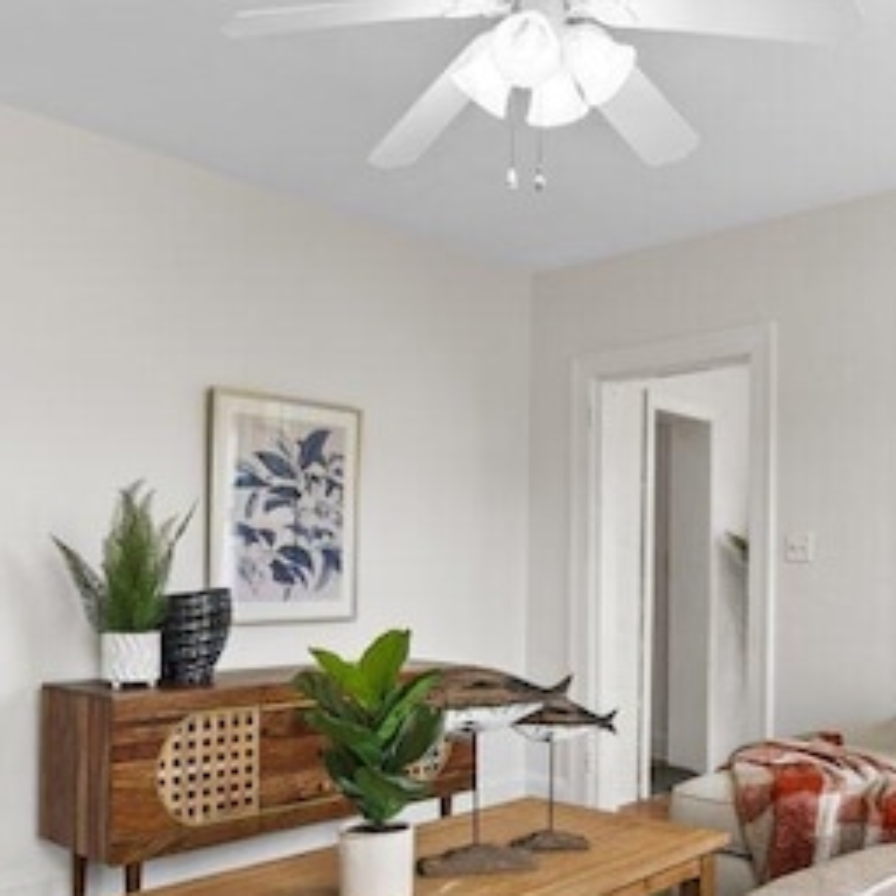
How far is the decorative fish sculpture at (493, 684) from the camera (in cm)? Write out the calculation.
Opposite edges: (435, 687), (570, 687)
Actual size ~ 29.5 cm
Size in pixels = 570 - 435 = 135 px
Focal length ~ 1080 px
Distance from the camera = focal length * actual size / size in pixels = 1080 * 29.5 / 135 = 236.0 cm
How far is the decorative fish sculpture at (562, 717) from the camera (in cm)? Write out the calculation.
Opposite edges: (519, 721), (616, 725)
Actual size ~ 20.5 cm
Size in pixels = sqrt((616 - 519)**2 + (725 - 721)**2) = 97 px
Distance from the camera = focal length * actual size / size in pixels = 1080 * 20.5 / 97 = 228.2 cm
